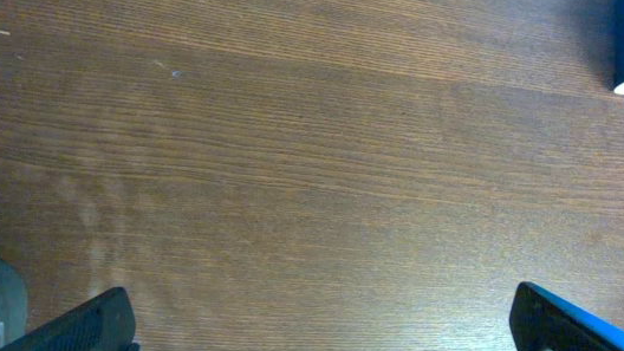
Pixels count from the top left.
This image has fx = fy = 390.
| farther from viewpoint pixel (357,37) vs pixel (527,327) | pixel (357,37) |
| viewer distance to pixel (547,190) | 33 cm |
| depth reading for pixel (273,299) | 31 cm |
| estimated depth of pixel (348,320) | 31 cm |
